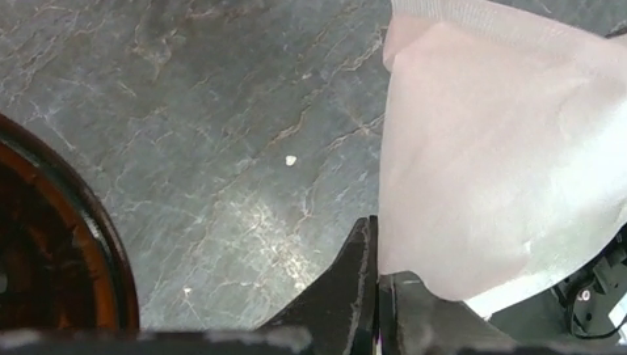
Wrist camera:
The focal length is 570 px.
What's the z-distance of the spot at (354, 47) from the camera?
That's 380 mm.
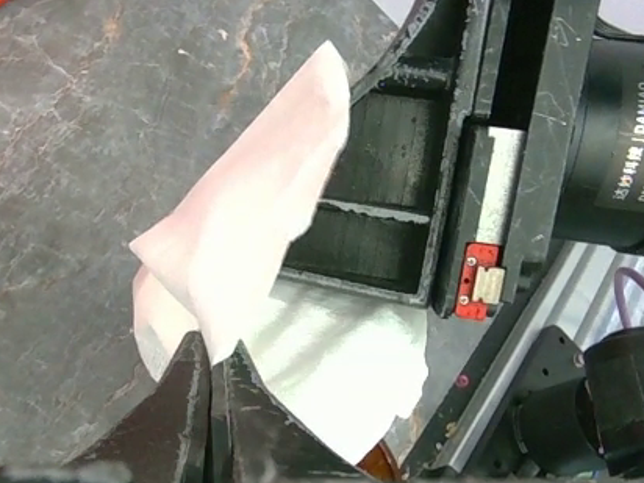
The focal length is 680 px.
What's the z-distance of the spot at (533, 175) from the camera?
That's 172 mm.
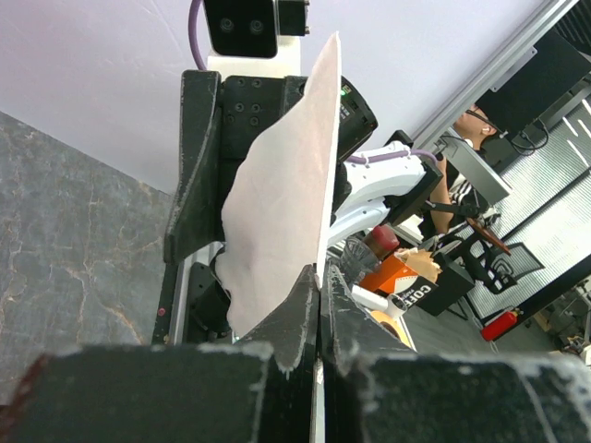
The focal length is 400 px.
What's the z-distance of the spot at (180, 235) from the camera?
That's 174 mm.
